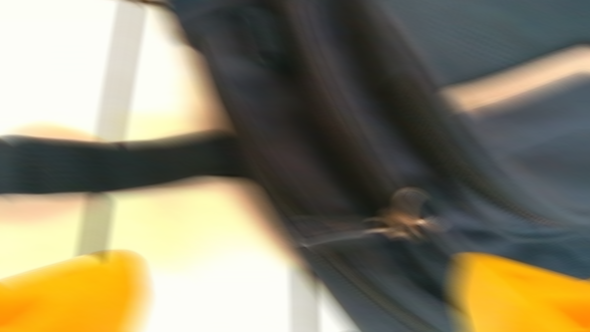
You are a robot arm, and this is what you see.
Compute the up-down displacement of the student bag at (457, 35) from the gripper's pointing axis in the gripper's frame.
Up: 3.8 cm

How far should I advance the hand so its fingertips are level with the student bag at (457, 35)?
7.9 cm

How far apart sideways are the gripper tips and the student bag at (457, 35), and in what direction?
Right: 5.9 cm

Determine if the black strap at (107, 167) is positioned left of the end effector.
Yep

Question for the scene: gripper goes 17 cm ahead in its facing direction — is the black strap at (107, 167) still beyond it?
Nope

